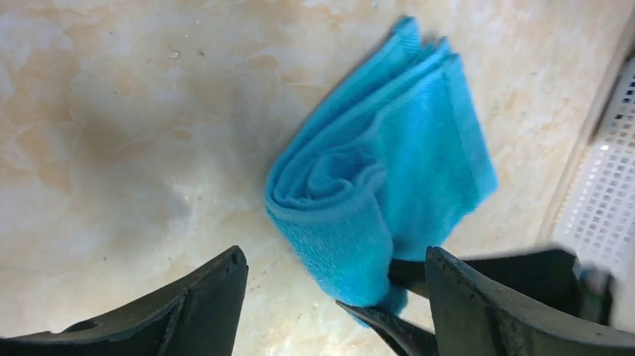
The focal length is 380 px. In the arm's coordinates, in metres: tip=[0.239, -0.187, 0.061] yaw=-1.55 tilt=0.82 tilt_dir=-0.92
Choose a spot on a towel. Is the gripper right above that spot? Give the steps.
Towel: pixel (381, 175)
Where the gripper would land: (295, 232)
Error right in the picture ≈ 0.051 m
Error up in the picture ≈ 0.016 m
Picture right, in the arm's axes = (cos(yaw), sin(yaw)) = (cos(-1.55), sin(-1.55)) = (0.021, -1.000)
Picture up, in the arm's axes = (-sin(yaw), cos(yaw)) = (1.000, 0.021)
Move = error right · picture right + error up · picture up = 0.051 · (0.021, -1.000) + 0.016 · (1.000, 0.021) = (0.017, -0.051) m
Target = tip + move = (0.239, -0.187) + (0.017, -0.051) = (0.256, -0.238) m
Length of the move = √(0.017² + (-0.051)²) = 0.054 m
Lined up (within 0.02 m)? 0.054 ≥ 0.02, so no
